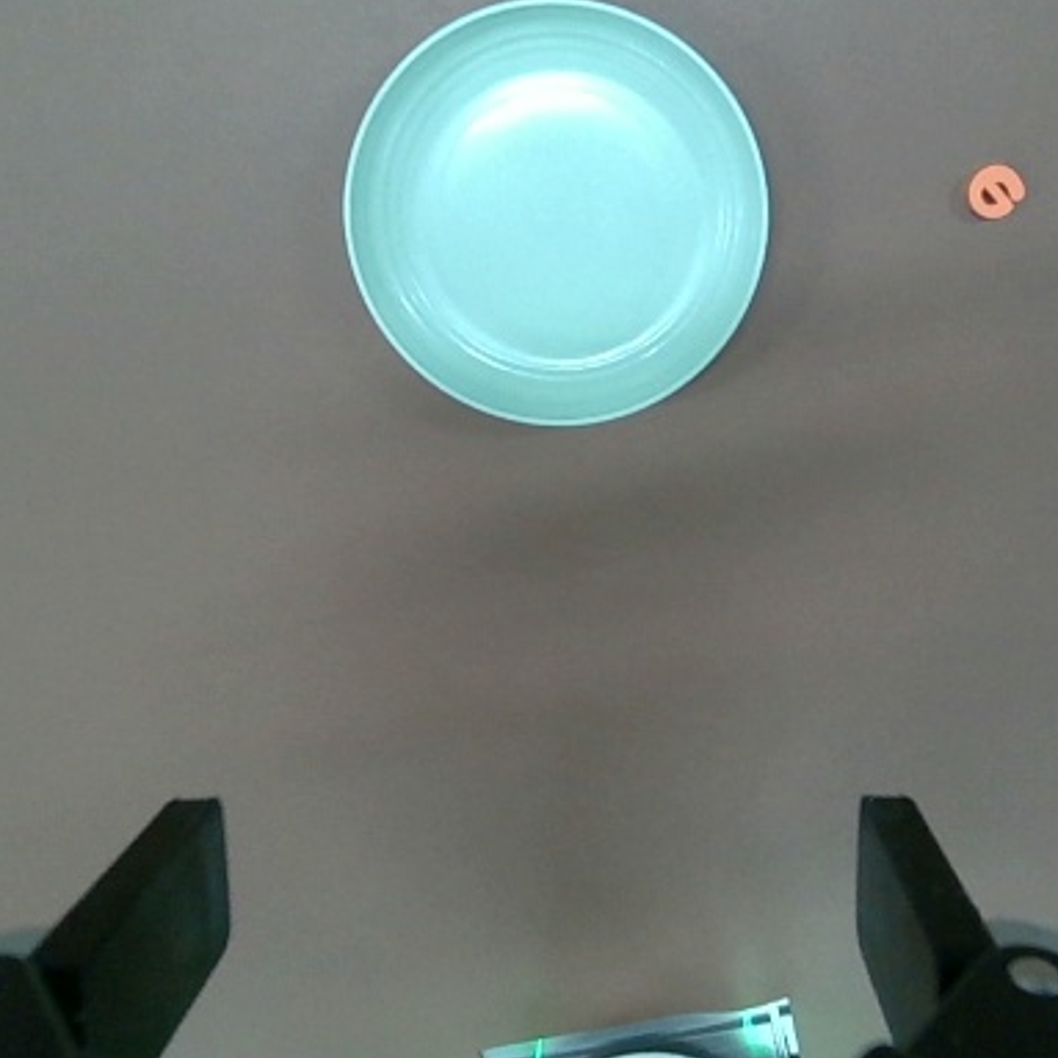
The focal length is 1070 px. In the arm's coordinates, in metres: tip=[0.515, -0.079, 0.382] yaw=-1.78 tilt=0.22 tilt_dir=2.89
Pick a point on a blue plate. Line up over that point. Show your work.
Blue plate: at (559, 211)
Spot straight below the gripper: (598, 309)
Gap right in the picture ≈ -0.017 m
Gap up in the picture ≈ 0.047 m
Picture right, in the arm's axes = (cos(yaw), sin(yaw)) = (cos(-1.78), sin(-1.78)) = (-0.208, -0.978)
Picture up, in the arm's axes = (-sin(yaw), cos(yaw)) = (0.978, -0.208)
Move = gap right * picture right + gap up * picture up = -0.017 * (-0.208, -0.978) + 0.047 * (0.978, -0.208) = (0.050, 0.007) m
New position = tip + move = (0.515, -0.079) + (0.050, 0.007) = (0.565, -0.072) m
Length of the move = sqrt(0.050^2 + 0.007^2) = 0.050 m
Lined up before moving (within 0.02 m)? 0.050 >= 0.02, so no
